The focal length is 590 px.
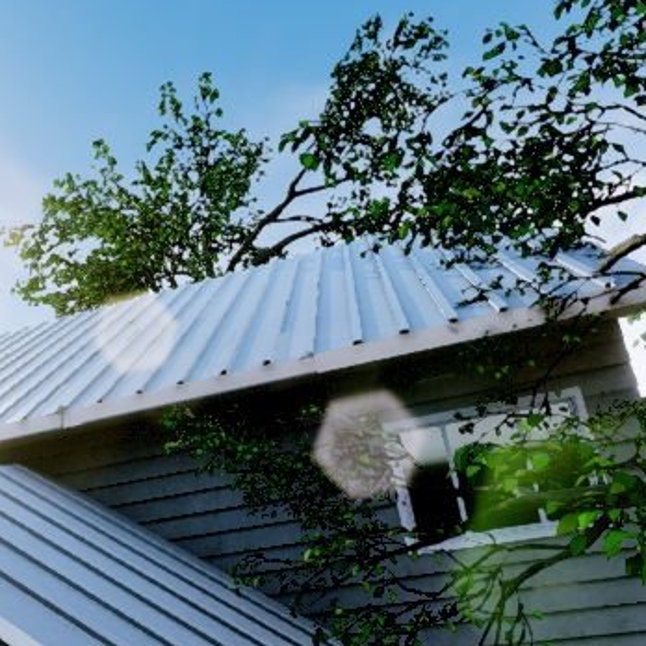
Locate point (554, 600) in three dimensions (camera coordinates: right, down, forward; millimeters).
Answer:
(2225, 2749, 5979)

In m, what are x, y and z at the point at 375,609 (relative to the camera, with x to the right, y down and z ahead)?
(0.26, 1.45, 2.94)

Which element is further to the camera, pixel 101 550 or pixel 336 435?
pixel 101 550

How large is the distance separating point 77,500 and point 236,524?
1849mm

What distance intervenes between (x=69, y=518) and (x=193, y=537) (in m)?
1.48

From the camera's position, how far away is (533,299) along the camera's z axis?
6.23 m

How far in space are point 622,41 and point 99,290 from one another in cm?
2788

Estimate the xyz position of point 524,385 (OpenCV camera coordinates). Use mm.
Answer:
(2038, 687, 6517)

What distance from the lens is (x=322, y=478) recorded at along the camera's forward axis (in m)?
4.67

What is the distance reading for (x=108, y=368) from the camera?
7.75 meters

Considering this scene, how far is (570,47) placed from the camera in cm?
371

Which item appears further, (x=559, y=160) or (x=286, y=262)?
(x=286, y=262)

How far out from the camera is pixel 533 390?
6.09 metres

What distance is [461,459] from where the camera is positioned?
184 cm

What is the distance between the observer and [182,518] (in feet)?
21.6

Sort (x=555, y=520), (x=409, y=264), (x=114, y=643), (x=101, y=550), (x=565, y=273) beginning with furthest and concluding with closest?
1. (x=409, y=264)
2. (x=565, y=273)
3. (x=555, y=520)
4. (x=101, y=550)
5. (x=114, y=643)

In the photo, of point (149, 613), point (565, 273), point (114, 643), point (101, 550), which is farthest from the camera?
point (565, 273)

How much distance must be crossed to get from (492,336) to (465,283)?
59.0 inches

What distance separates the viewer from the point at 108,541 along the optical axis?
559 centimetres

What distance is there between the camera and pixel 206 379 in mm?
6320

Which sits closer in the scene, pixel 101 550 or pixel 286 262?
pixel 101 550

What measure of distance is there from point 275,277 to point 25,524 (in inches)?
268

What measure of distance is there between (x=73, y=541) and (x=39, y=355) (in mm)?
5447
